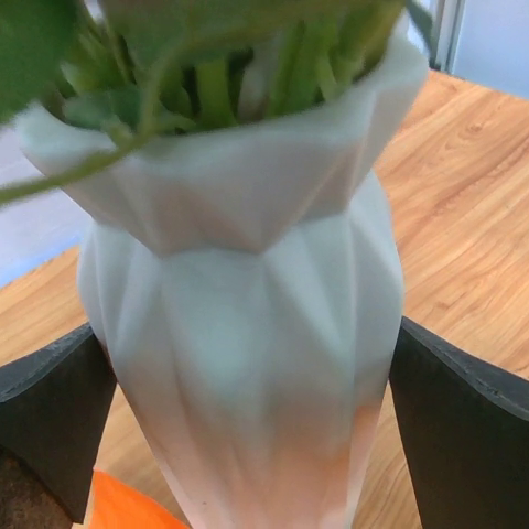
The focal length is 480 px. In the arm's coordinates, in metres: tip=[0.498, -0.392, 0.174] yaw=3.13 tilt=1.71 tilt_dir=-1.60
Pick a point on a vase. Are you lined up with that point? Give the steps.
Vase: at (243, 278)
Where the gripper would land if lowered straight down: (291, 508)
Error right in the picture ≈ 0.005 m, ignoring height (the point only appears left of the landing spot because of the viewpoint)
Error up in the picture ≈ -0.040 m, ignoring height (the point only appears above the landing spot because of the viewpoint)
Picture right, in the arm's axes = (cos(yaw), sin(yaw)) = (cos(3.13), sin(3.13)) = (-1.000, 0.012)
Picture up, in the arm's axes = (-sin(yaw), cos(yaw)) = (-0.012, -1.000)
Move = error right * picture right + error up * picture up = 0.005 * (-1.000, 0.012) + (-0.040) * (-0.012, -1.000) = (-0.005, 0.040) m
Target = tip + move = (0.498, -0.392) + (-0.005, 0.040) = (0.493, -0.352) m
Distance to move = sqrt((-0.005)^2 + 0.040^2) = 0.040 m
Lined up (within 0.02 m)? 0.040 >= 0.02, so no
